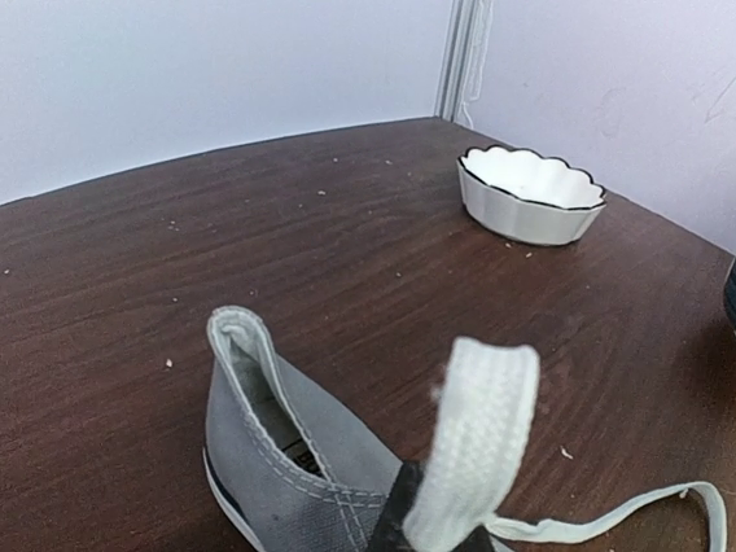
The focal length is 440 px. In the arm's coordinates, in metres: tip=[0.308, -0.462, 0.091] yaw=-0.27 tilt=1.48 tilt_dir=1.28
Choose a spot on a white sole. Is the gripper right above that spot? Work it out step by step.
White sole: pixel (226, 507)
Spot straight below the gripper: below the image
Offset right in the image ≈ -0.064 m
Offset up in the image ≈ 0.010 m
Image right, in the arm's axes = (cos(yaw), sin(yaw)) = (cos(-0.27), sin(-0.27)) = (0.964, -0.267)
Image up, in the arm's axes = (-sin(yaw), cos(yaw)) = (0.267, 0.964)
Move = offset right × image right + offset up × image up = -0.064 × (0.964, -0.267) + 0.010 × (0.267, 0.964) = (-0.059, 0.027) m
Target = tip + move = (0.308, -0.462) + (-0.059, 0.027) = (0.249, -0.435) m
Length of the move = √((-0.059)² + 0.027²) = 0.065 m
Lined up (within 0.02 m)? 0.065 ≥ 0.02, so no
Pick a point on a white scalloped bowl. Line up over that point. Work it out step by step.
White scalloped bowl: pixel (542, 215)
Spot straight below the gripper: below the image
Offset right in the image ≈ 0.096 m
Offset up in the image ≈ 0.254 m
Image right, in the arm's axes = (cos(yaw), sin(yaw)) = (cos(-0.27), sin(-0.27)) = (0.964, -0.267)
Image up, in the arm's axes = (-sin(yaw), cos(yaw)) = (0.267, 0.964)
Move = offset right × image right + offset up × image up = 0.096 × (0.964, -0.267) + 0.254 × (0.267, 0.964) = (0.160, 0.219) m
Target = tip + move = (0.308, -0.462) + (0.160, 0.219) = (0.468, -0.243) m
Length of the move = √(0.160² + 0.219²) = 0.271 m
Lined up to begin with (within 0.02 m)? 0.271 ≥ 0.02, so no
